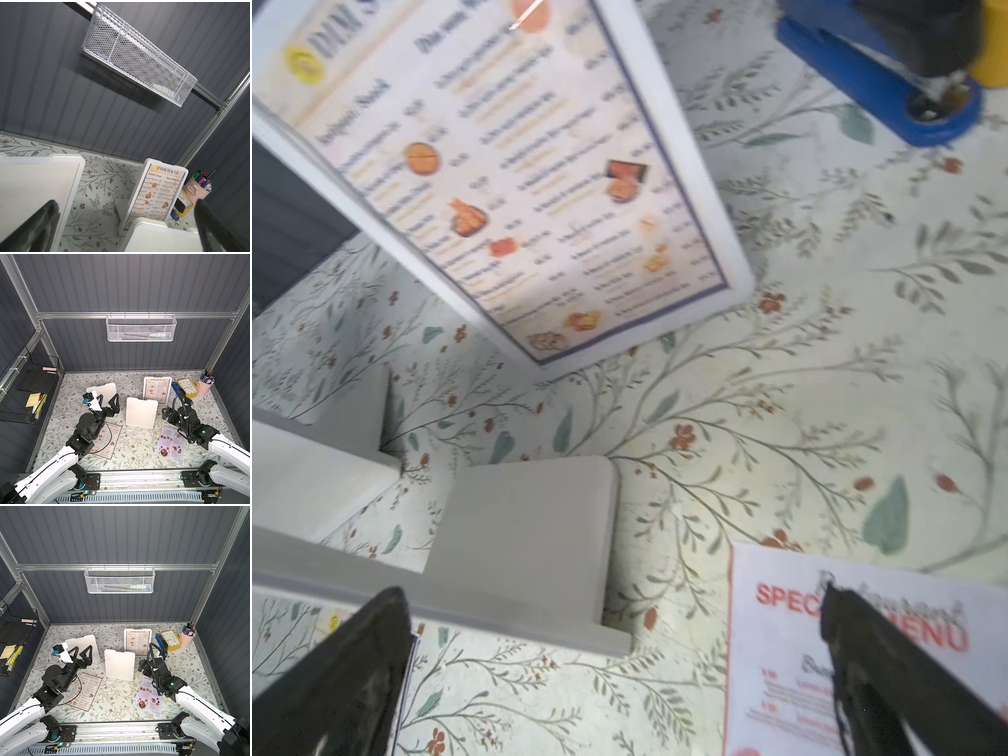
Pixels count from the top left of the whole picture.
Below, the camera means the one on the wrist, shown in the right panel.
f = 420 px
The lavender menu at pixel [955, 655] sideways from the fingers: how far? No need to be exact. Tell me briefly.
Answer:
Best guess: 5 in to the right.
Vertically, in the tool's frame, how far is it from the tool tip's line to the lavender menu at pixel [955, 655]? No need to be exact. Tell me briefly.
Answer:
3 in down.
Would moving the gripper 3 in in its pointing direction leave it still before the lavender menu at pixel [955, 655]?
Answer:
No
